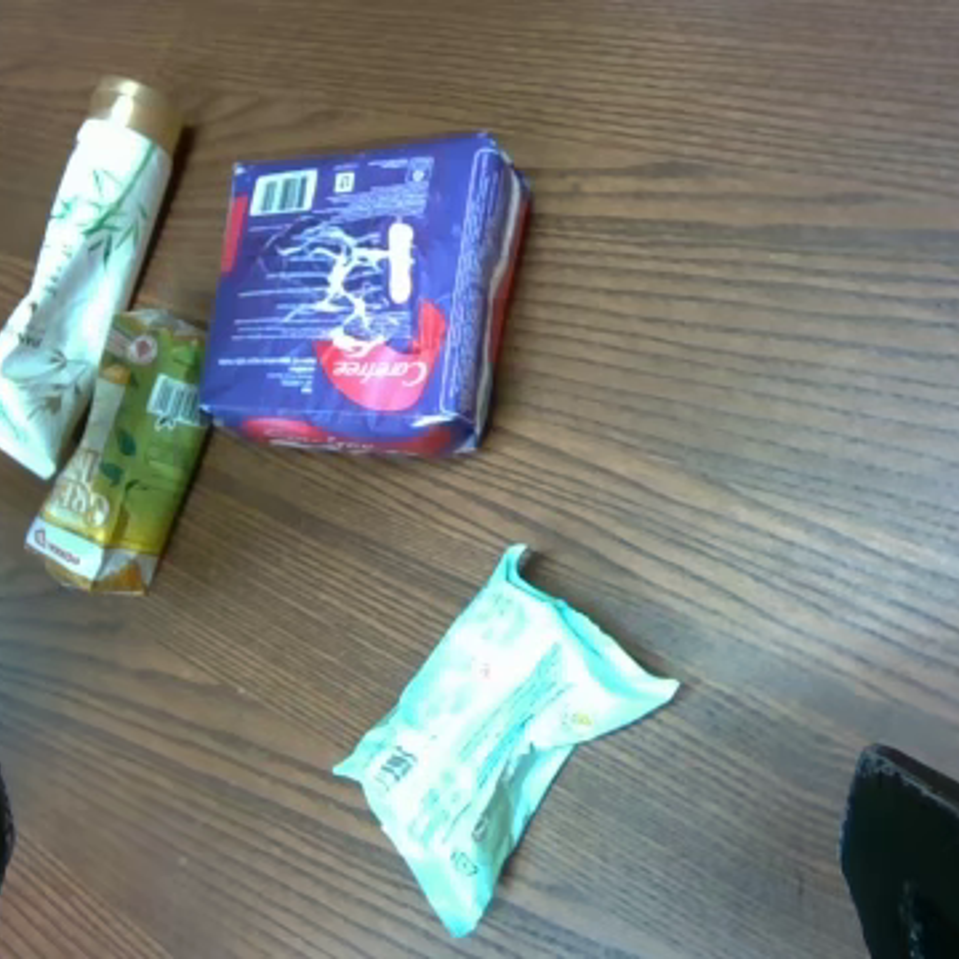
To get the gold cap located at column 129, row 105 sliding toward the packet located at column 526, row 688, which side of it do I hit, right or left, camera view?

left

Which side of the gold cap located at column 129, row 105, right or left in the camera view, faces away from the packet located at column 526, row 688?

left

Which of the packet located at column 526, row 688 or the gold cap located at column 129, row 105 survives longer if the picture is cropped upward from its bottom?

the gold cap

